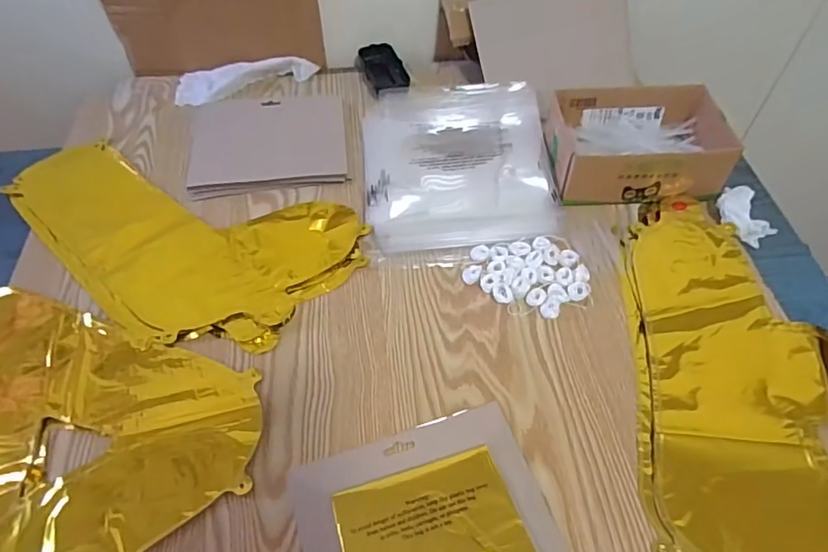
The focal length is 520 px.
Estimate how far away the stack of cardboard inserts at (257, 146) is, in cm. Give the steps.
Edges: (189, 152), (345, 136)
True size ≈ 20.6 cm
Size in pixels = √((345 − 189)² + (152 − 136)²) = 157 px
Distance from the camera = focal length × true size / size in pixels = 520 × 20.6 / 157 = 68.2 cm
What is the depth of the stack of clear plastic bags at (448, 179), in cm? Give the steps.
Edges: (364, 175), (549, 175)
True size ≈ 22.6 cm
Size in pixels = 549 − 364 = 185 px
Distance from the camera = focal length × true size / size in pixels = 520 × 22.6 / 185 = 63.5 cm
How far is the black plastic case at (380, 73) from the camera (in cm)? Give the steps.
Edges: (370, 44), (395, 92)
True size ≈ 7.7 cm
Size in pixels = √((395 − 370)² + (92 − 44)²) = 54 px
Distance from the camera = focal length × true size / size in pixels = 520 × 7.7 / 54 = 74.1 cm
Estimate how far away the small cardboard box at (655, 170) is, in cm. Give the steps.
Edges: (546, 149), (740, 141)
True size ≈ 22.8 cm
Size in pixels = √((740 − 546)² + (149 − 141)²) = 194 px
Distance from the camera = focal length × true size / size in pixels = 520 × 22.8 / 194 = 61.1 cm
